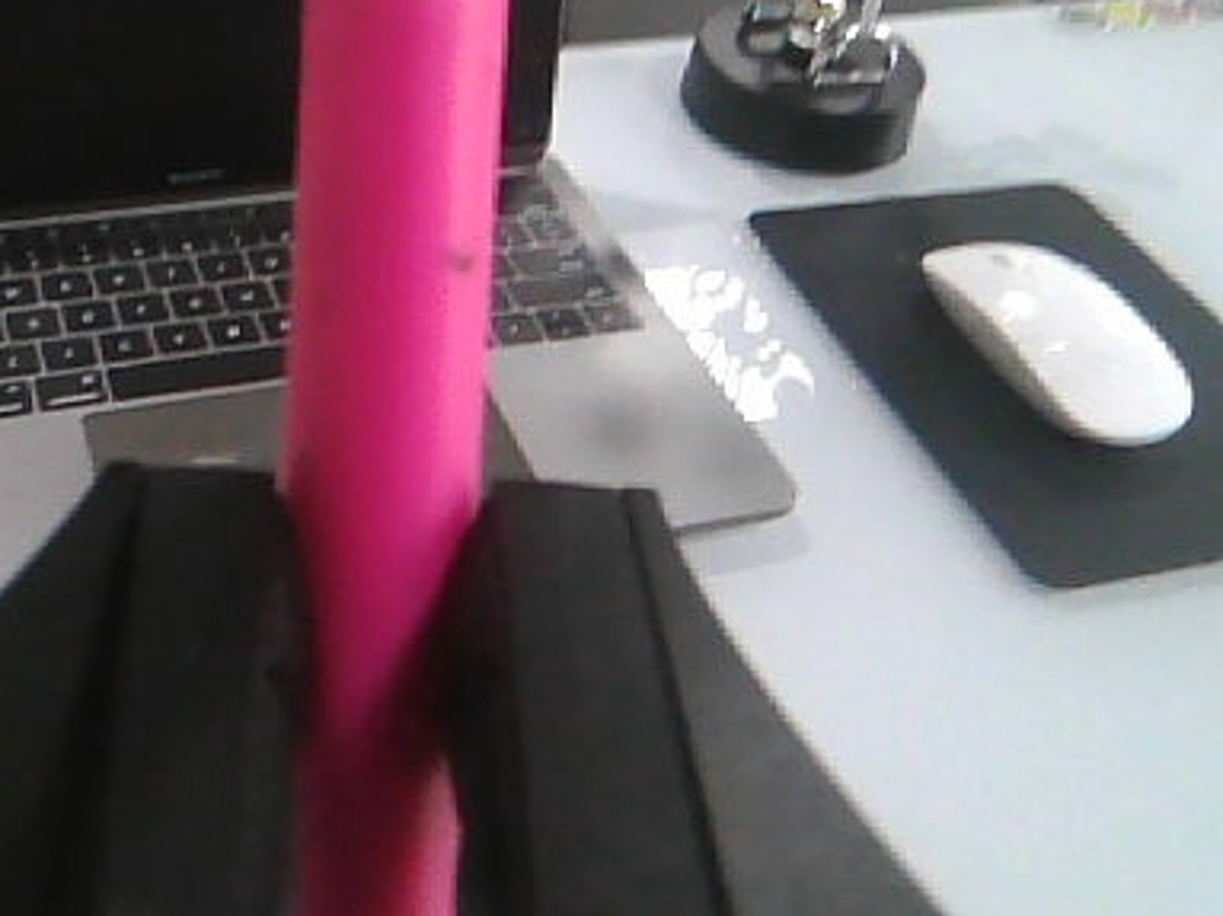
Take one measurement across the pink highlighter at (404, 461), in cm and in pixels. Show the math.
Actual size ~ 1.4 cm
Endpoints: (284, 455), (482, 466)
Size in pixels = sqrt((482 - 284)**2 + (466 - 455)**2) = 198 px
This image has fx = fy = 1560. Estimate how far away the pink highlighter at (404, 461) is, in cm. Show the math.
Distance from the camera = focal length * actual size / size in pixels = 1560 * 1.4 / 198 = 11.0 cm
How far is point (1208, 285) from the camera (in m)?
0.648
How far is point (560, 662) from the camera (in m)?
0.091
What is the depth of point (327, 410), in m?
0.110
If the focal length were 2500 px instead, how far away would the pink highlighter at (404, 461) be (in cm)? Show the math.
Distance from the camera = focal length * actual size / size in pixels = 2500 * 1.4 / 198 = 17.7 cm
